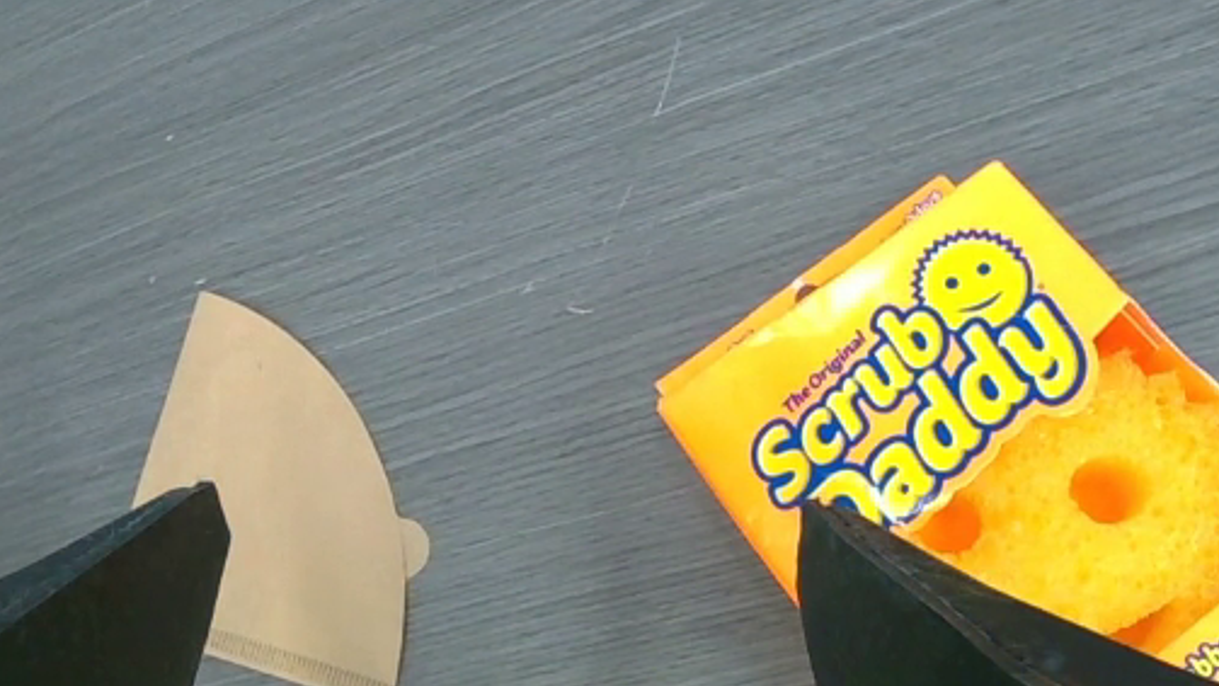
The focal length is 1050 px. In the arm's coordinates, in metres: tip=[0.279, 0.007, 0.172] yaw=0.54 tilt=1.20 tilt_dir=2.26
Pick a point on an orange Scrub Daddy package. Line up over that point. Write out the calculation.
Orange Scrub Daddy package: at (956, 393)
Spot straight below the gripper: (708, 616)
Gap right in the picture ≈ 0.069 m
Gap up in the picture ≈ 0.046 m
Picture right, in the arm's axes = (cos(yaw), sin(yaw)) = (cos(0.54), sin(0.54)) = (0.858, 0.514)
Picture up, in the arm's axes = (-sin(yaw), cos(yaw)) = (-0.514, 0.858)
Move = gap right × picture right + gap up × picture up = 0.069 × (0.858, 0.514) + 0.046 × (-0.514, 0.858) = (0.036, 0.075) m
Goal = tip + move = (0.279, 0.007) + (0.036, 0.075) = (0.315, 0.082) m
Distance to move = √(0.036² + 0.075²) = 0.083 m
Lined up before the move (within 0.02 m)? 0.083 ≥ 0.02, so no
